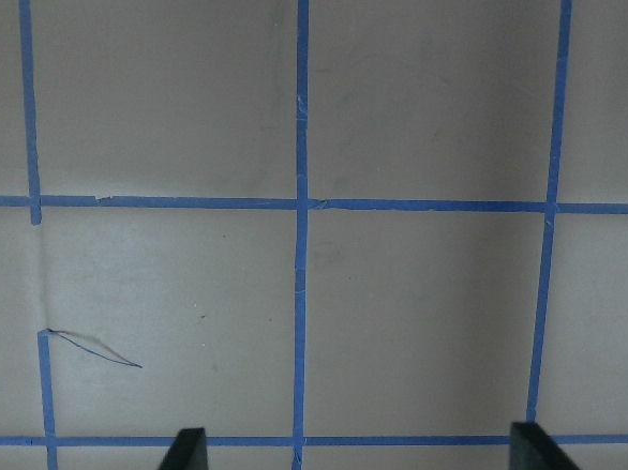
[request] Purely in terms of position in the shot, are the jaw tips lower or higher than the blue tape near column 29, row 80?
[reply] The jaw tips are lower in the shot.
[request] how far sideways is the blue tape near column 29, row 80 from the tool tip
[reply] Something like 269 millimeters to the left.
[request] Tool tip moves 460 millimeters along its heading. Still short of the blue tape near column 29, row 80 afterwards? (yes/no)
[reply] no
